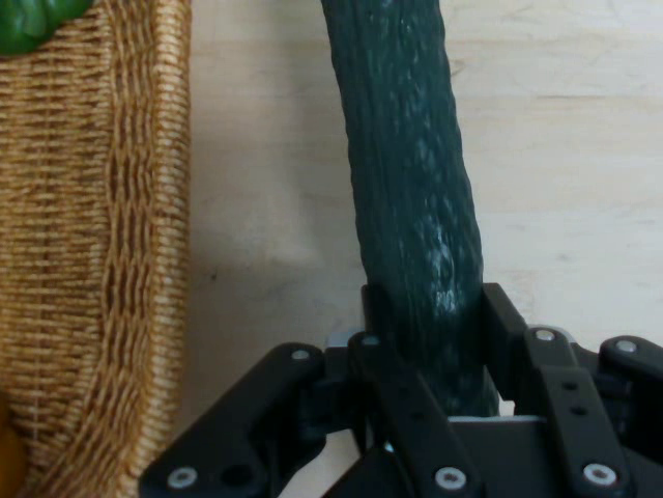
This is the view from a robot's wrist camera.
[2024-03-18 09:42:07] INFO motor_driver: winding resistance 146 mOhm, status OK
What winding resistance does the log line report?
The log line reports a winding resistance of 146 mOhm.
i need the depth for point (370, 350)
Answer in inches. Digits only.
5.5
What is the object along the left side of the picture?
A wicker basket
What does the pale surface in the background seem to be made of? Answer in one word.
Wood
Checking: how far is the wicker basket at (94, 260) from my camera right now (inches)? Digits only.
9.9
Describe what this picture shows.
A black gripper holds a long dark green cucumber above a pale wooden surface, with a woven basket to the left.
